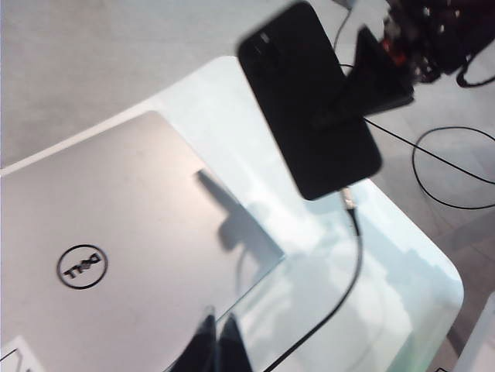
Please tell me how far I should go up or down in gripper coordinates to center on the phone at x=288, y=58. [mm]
up: 28
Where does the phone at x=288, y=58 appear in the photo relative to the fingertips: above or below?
above
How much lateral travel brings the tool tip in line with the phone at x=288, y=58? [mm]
right: 37
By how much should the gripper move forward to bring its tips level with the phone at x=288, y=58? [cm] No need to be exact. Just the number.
26
